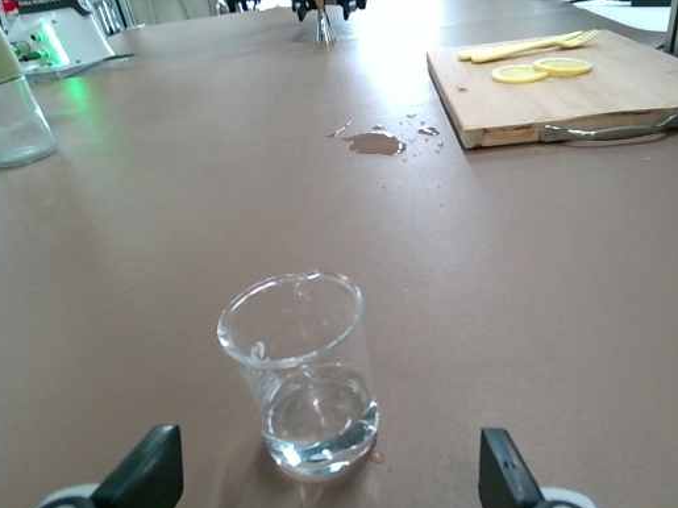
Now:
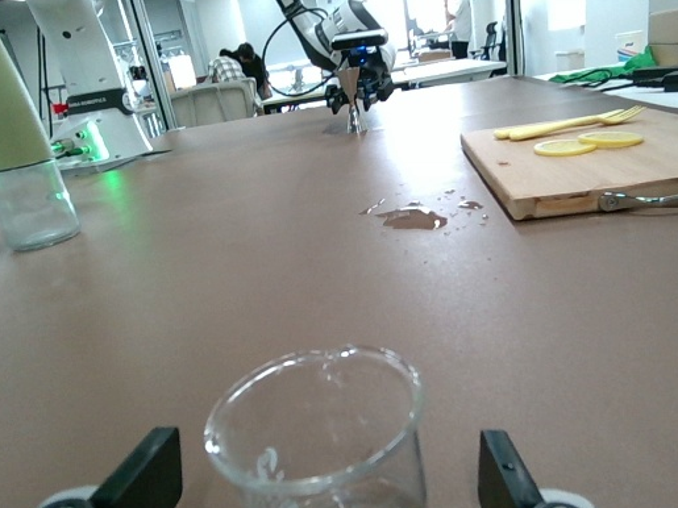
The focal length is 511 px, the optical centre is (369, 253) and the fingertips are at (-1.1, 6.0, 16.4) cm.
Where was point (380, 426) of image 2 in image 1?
[337, 326]
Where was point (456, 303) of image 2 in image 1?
[407, 228]
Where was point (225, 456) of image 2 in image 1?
[232, 347]
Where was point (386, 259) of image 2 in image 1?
[349, 184]
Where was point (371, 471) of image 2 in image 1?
[330, 354]
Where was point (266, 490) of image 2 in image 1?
[259, 365]
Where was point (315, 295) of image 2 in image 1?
[287, 220]
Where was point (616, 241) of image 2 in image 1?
[550, 172]
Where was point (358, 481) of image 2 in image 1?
[321, 361]
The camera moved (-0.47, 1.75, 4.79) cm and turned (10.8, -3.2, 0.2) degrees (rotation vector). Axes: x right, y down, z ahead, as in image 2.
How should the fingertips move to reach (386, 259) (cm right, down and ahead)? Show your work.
Same point in image 1: (349, 184)
Lens distortion: small
Without the rotation = (349, 184) rotated by (-10.8, 3.2, -0.2) degrees = (378, 281)
Shift in y = 281 − 259 = 22 px
Pixels from centre = 281 − 253 = 28 px
Depth = (focal length × move down − pixels from centre × move ahead) ÷ shift = (511 × 1.75 − 28 × 4.79) ÷ 22 = (894.25 − 134.12) ÷ 22 = 760.13 ÷ 22 = 34.6 cm
Right of the camera = (x − centre x) × depth ÷ focal length = (386 − 369) × 34.6 ÷ 511 = 1.2 cm
Down from the camera = (y − centre y) × depth ÷ focal length = (259 − 253) × 34.6 ÷ 511 = 0.4 cm
From the fingertips = (right, down, depth) − fingertips = (1.2, 0.4, 34.6) − (-1.1, 6.0, 16.4) = (2.3, -5.6, 18.2) cm
Between the fingers? no
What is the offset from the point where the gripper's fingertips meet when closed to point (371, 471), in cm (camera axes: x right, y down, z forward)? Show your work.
Same point in image 1: (330, 354)
Lens distortion: small, but the point shifts too little to triangulate reliably
Estimated depth ≈ 16.0 cm
Right of the camera = (x − centre x) × depth ÷ focal length = (371 − 369) × 16.0 ÷ 511 = 0.1 cm
Down from the camera = (y − centre y) × depth ÷ focal length = (471 − 253) × 16.0 ÷ 511 = 6.8 cm
From the fingertips = (right, down, depth) − fingertips = (0.1, 6.8, 16.0) − (-1.1, 6.0, 16.4) = (1.2, 0.8, -0.4) cm
Between the fingers? yes
